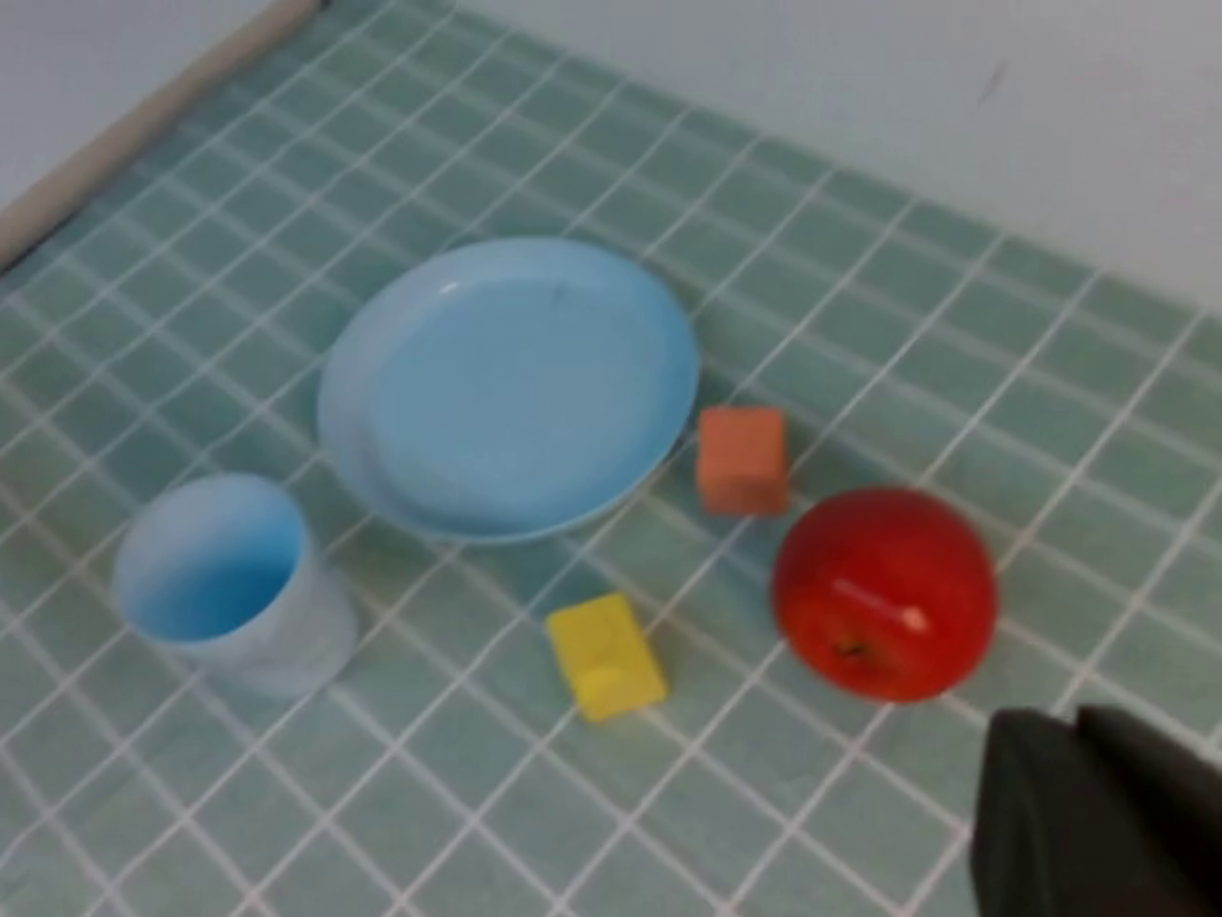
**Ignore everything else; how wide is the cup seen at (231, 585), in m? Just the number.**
0.101

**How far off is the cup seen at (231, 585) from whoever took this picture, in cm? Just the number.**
48.8

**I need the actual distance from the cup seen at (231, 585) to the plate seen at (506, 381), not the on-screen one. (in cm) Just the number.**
16.4

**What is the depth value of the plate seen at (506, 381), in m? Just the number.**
0.567

